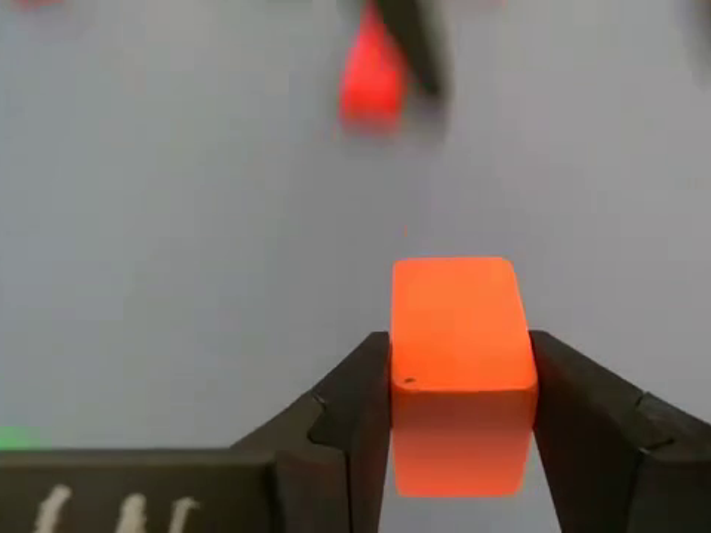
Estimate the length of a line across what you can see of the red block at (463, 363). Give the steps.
Physical size: about 5.5 cm
Endpoints: (463, 258), (463, 496)
Size in the image = 496 - 258 = 238 px
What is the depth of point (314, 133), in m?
0.251
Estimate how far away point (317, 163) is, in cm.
24.2
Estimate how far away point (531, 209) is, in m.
0.233
